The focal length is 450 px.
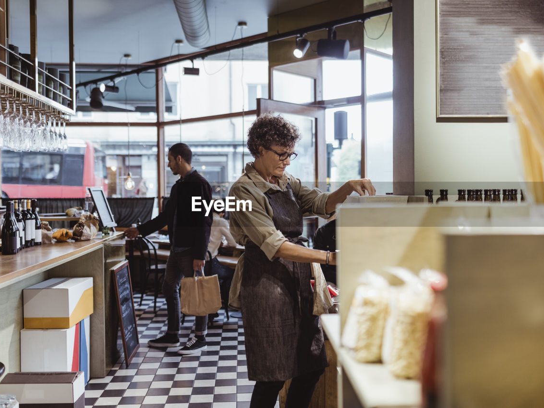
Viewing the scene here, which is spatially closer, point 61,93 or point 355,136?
point 61,93

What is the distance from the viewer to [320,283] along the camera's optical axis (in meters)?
2.10

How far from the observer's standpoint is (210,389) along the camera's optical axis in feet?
10.6

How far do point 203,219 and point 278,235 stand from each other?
2089 millimetres

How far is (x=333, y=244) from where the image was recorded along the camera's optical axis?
269cm

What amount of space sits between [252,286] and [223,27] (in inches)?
228

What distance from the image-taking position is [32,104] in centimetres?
351

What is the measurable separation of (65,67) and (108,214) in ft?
18.1

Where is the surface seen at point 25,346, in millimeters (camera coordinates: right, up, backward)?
(-1559, -897, -2833)

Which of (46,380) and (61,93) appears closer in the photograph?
(46,380)

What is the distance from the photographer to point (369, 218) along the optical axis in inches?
43.9

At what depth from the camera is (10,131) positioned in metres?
3.36

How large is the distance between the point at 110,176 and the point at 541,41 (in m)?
7.56

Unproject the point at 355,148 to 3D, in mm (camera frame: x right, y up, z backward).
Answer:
(1213, 797, -6532)

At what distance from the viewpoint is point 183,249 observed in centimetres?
393

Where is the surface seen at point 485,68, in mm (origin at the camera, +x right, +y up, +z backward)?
(1012, 642, -2142)

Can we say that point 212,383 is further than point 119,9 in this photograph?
No

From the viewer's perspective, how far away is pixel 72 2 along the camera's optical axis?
13.3ft

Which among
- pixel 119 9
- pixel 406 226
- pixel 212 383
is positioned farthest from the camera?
pixel 119 9

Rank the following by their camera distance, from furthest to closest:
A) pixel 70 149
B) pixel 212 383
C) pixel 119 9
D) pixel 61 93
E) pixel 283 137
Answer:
pixel 70 149, pixel 119 9, pixel 61 93, pixel 212 383, pixel 283 137

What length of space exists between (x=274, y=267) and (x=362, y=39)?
16.5ft

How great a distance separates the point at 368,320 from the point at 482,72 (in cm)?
164

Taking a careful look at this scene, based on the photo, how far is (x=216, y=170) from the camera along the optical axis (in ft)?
26.6
